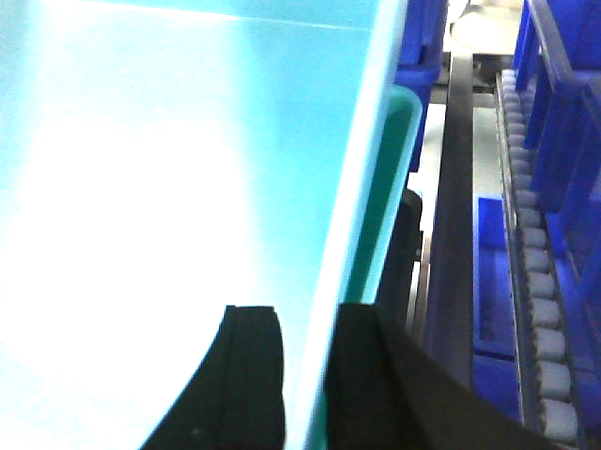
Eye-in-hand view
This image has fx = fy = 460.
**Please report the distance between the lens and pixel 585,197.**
20 inches

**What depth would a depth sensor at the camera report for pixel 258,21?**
8 inches

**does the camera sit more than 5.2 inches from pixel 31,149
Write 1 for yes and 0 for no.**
1

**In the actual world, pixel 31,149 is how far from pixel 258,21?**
5 inches

